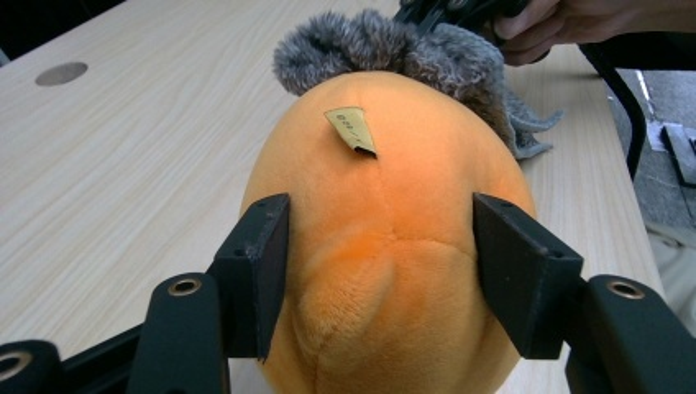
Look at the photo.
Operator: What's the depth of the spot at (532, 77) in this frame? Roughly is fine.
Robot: It's 31 centimetres away.
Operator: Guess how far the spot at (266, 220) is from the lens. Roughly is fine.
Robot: Estimated at 8 centimetres.
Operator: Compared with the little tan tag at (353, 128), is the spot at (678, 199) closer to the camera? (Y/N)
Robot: N
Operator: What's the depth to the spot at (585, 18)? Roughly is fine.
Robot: I'd say 22 centimetres.
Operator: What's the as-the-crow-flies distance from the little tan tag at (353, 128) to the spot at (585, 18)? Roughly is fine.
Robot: About 22 centimetres.
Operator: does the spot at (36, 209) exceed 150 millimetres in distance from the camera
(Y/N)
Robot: Y
